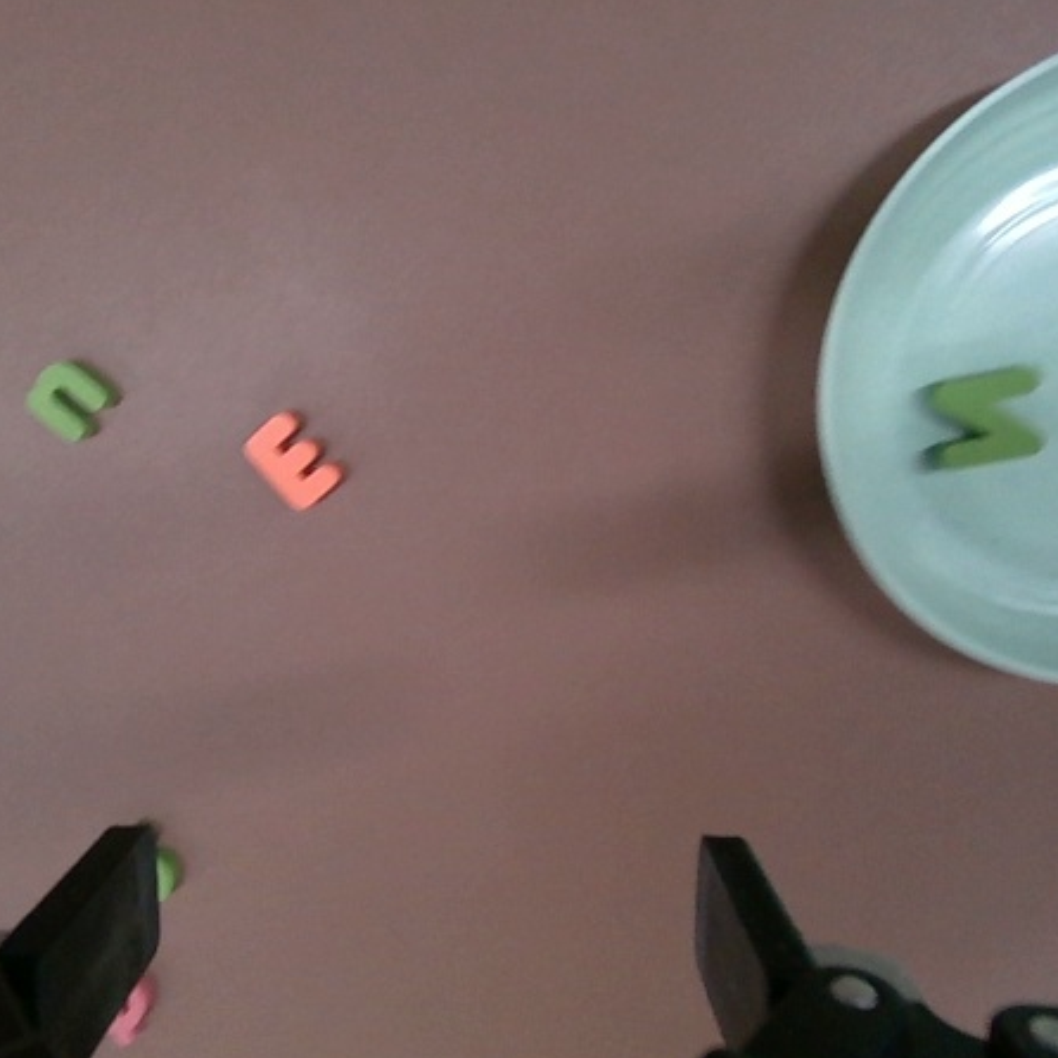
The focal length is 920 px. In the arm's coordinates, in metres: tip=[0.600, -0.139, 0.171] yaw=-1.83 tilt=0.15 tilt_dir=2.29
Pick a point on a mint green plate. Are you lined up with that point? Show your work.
Mint green plate: at (1056, 238)
Spot straight below the gripper: (499, 598)
Gap right in the picture ≈ 0.179 m
Gap up in the picture ≈ 0.121 m
Picture right, in the arm's axes = (cos(yaw), sin(yaw)) = (cos(-1.83), sin(-1.83)) = (-0.256, -0.967)
Picture up, in the arm's axes = (-sin(yaw), cos(yaw)) = (0.967, -0.256)
Move = gap right · picture right + gap up · picture up = 0.179 · (-0.256, -0.967) + 0.121 · (0.967, -0.256) = (0.071, -0.204) m
New position = tip + move = (0.600, -0.139) + (0.071, -0.204) = (0.671, -0.343) m
Length of the move = √(0.071² + (-0.204)²) = 0.216 m
Lined up (within 0.02 m)? 0.216 ≥ 0.02, so no
